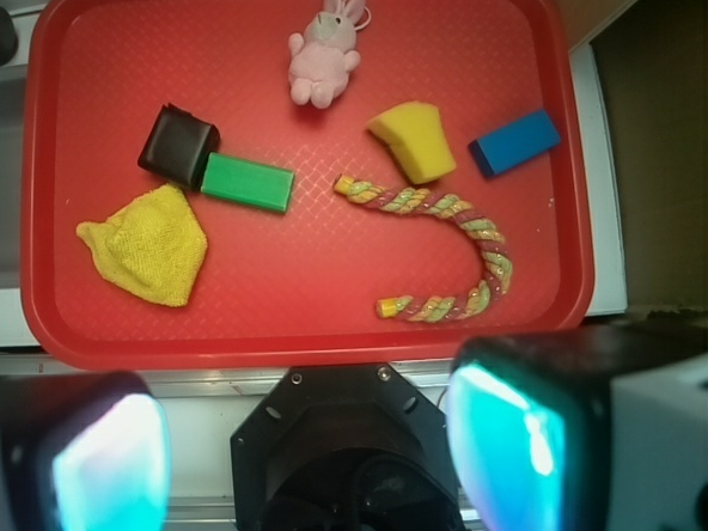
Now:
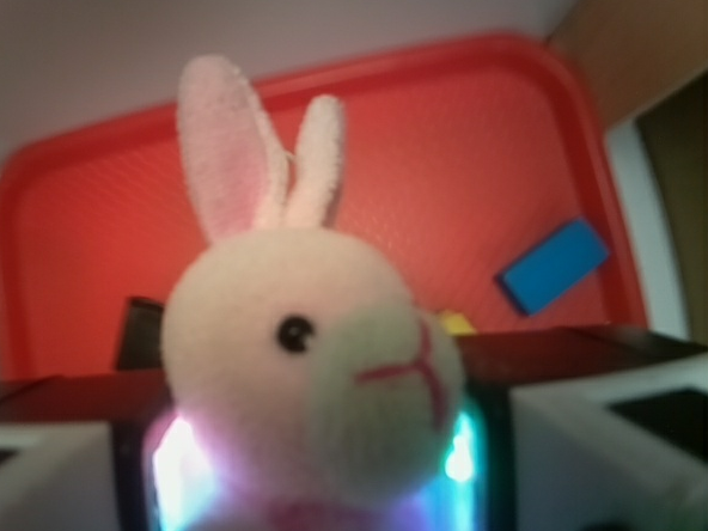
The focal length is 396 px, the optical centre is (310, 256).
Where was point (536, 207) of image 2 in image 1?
[509, 100]
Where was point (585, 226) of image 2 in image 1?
[545, 115]
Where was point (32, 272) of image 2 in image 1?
[73, 85]
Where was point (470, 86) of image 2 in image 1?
[470, 0]
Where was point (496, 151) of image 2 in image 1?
[484, 52]
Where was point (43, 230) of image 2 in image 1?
[89, 51]
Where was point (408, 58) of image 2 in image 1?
out of view
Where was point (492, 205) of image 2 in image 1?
[475, 91]
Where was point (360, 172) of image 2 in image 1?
[374, 47]
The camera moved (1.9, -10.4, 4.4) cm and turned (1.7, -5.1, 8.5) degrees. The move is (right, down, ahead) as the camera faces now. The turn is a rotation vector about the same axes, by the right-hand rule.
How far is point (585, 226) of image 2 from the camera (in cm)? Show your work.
Match in image 1: (545, 115)
Lens distortion: too large to triangulate
Estimated depth ≈ 22.3 cm
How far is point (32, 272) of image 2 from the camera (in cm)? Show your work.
Match in image 1: (73, 85)
Lens distortion: too large to triangulate
Estimated depth ≈ 25.6 cm
